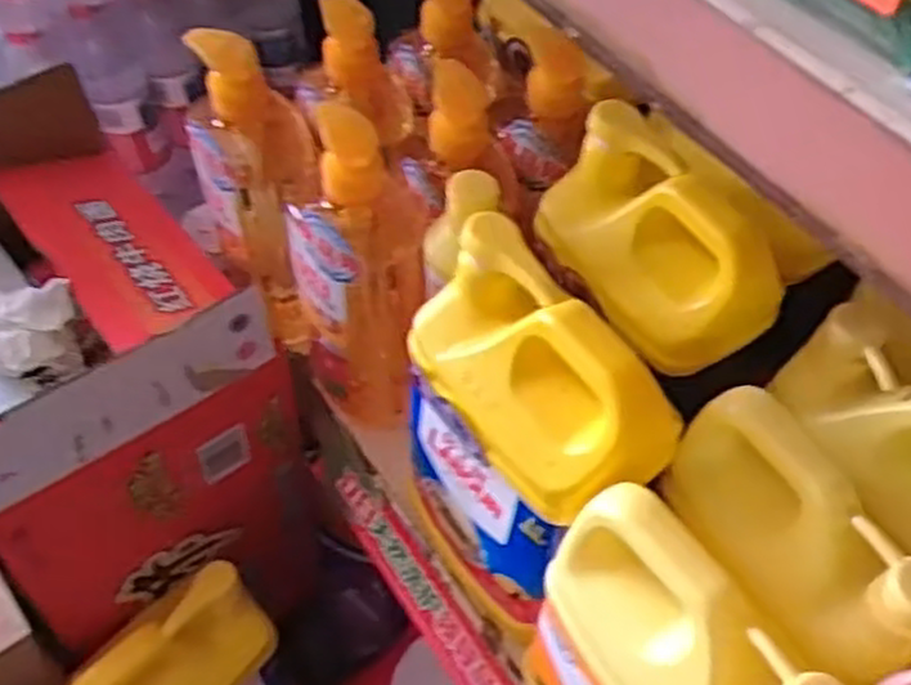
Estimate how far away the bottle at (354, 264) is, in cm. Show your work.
Edge pixels: (354, 108), (354, 416)
Actual size: about 20.6 cm
Size in the image = 416 - 108 = 308 px
Focal length: about 930 px
Depth = focal length * actual size / size in the image = 930 * 20.6 / 308 = 62.2 cm
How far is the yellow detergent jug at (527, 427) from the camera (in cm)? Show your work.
Edge pixels: (461, 231), (670, 457)
Actual size: about 17.1 cm
Size in the image = sqrt((670 - 461)^2 + (457 - 231)^2) = 308 px
Depth = focal length * actual size / size in the image = 930 * 17.1 / 308 = 51.6 cm
